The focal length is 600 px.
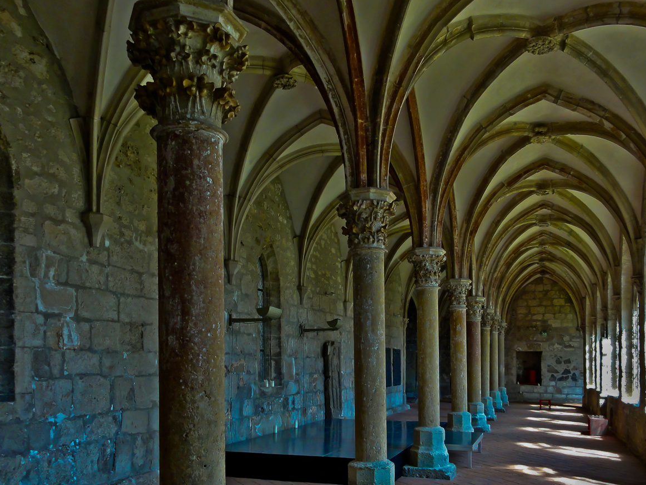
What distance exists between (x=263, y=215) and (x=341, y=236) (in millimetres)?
4660

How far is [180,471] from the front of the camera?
9.68ft

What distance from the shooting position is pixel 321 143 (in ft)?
37.9

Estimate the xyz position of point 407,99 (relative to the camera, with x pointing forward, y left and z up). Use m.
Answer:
(8.65, -1.21, 2.05)

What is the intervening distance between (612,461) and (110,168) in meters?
9.57

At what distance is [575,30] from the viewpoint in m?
7.50

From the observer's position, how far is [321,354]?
14.4 m

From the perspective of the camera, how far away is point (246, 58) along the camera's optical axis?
3.54m

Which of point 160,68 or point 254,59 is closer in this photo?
point 160,68

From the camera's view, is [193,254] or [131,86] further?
[131,86]

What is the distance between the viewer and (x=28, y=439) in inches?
233

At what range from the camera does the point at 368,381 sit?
6.18 m

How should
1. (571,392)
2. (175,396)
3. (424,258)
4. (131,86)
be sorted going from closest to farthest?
1. (175,396)
2. (131,86)
3. (424,258)
4. (571,392)

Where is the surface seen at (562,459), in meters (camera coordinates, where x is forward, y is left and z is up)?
(10.43, -4.26, -3.86)

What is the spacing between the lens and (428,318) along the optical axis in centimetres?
881

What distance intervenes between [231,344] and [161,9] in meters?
7.77

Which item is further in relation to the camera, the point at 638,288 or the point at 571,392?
the point at 571,392

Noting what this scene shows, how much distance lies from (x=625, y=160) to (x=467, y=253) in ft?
11.8

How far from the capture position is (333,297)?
15690 mm

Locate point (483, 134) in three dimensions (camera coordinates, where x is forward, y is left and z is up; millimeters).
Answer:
(10045, -2699, 1815)

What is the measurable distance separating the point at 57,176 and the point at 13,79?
3.50 feet

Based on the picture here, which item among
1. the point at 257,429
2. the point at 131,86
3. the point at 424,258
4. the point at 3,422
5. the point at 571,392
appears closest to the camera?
the point at 3,422

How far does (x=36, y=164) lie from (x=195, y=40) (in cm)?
388
